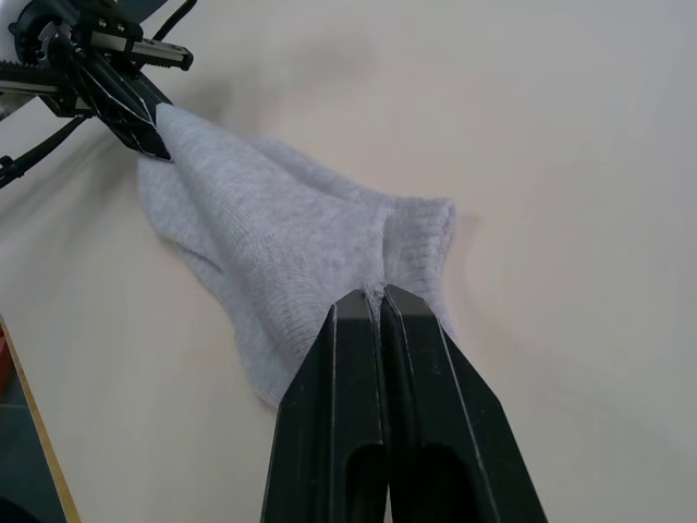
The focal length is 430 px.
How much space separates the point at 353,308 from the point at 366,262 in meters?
0.039

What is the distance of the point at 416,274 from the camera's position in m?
0.117

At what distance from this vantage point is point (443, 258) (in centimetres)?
12.8

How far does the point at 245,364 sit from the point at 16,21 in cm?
20.3

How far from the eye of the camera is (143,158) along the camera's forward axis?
22.0 cm

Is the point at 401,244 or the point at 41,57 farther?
the point at 41,57

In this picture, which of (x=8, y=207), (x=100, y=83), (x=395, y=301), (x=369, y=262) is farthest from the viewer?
(x=8, y=207)

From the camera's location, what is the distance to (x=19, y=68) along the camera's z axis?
0.637 feet

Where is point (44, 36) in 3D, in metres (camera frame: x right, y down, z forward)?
(-0.147, -0.107, 0.202)

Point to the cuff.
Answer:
[377, 290]

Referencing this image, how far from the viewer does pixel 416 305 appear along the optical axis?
3.25 inches

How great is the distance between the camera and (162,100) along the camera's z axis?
20.9 cm

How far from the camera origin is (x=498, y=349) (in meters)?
0.116

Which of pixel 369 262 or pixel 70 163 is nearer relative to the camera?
pixel 369 262

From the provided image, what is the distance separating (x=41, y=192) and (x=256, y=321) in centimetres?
31.6

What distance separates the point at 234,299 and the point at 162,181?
9.1 centimetres

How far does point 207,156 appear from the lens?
172mm

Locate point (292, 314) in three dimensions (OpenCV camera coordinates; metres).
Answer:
(-0.014, 0.014, 0.108)
